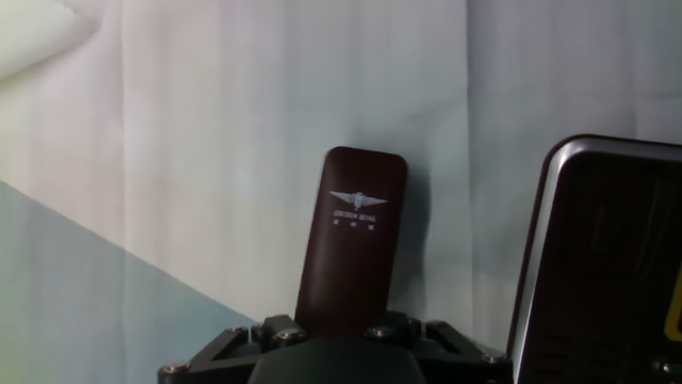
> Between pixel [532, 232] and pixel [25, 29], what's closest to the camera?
Pixel [532, 232]
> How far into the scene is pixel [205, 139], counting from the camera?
0.293m
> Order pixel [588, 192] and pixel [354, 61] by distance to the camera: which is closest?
Pixel [588, 192]
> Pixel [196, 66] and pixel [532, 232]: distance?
0.214m
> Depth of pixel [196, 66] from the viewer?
0.295m
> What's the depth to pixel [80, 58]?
0.299m
